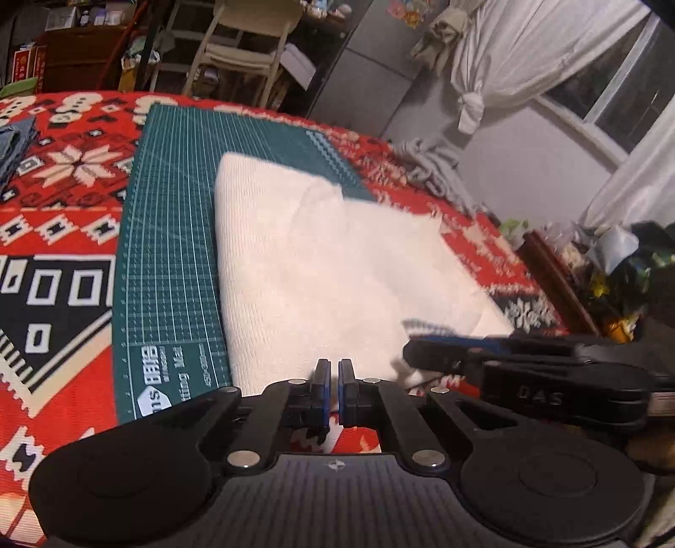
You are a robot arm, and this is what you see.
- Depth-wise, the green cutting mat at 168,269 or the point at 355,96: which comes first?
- the green cutting mat at 168,269
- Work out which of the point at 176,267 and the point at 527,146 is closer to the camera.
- the point at 176,267
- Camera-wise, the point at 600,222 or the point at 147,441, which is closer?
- the point at 147,441
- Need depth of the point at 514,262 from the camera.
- 50.9 centimetres
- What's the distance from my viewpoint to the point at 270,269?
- 20.1 centimetres
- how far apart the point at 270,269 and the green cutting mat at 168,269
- 7.4 centimetres
